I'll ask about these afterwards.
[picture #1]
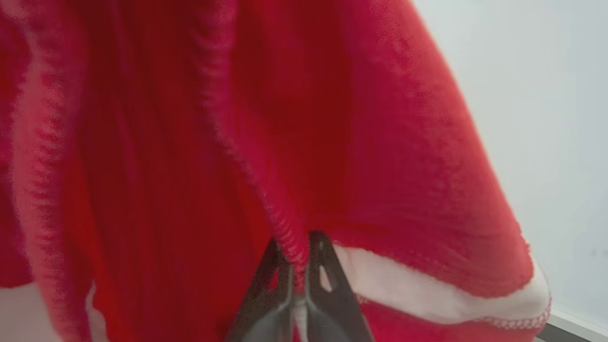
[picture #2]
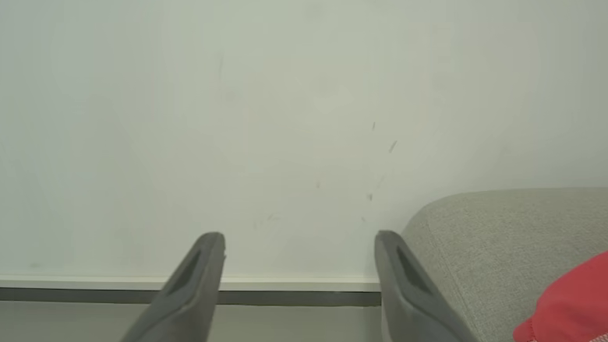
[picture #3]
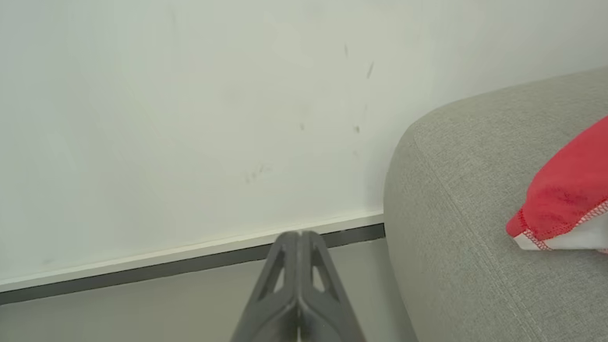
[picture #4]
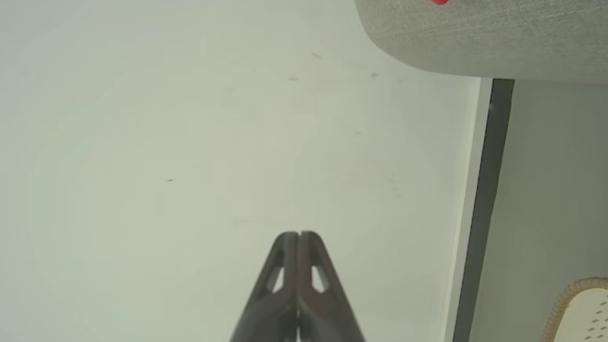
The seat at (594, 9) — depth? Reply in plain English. The depth of the seat at (594, 9) is 18.0 cm.
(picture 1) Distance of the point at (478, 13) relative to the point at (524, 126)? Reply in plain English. The point at (524, 126) and the point at (478, 13) are 16.2 cm apart.
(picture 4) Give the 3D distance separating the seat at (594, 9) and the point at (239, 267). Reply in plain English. The seat at (594, 9) and the point at (239, 267) sit about 63.9 cm from each other.
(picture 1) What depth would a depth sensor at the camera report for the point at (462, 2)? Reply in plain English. The range from the camera to the point at (462, 2) is 54.1 cm.
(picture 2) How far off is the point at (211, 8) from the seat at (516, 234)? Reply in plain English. The actual distance between the seat at (516, 234) and the point at (211, 8) is close to 49.6 cm.
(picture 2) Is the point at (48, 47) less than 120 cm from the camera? Yep.
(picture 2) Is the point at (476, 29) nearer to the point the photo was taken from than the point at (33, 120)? Yep.
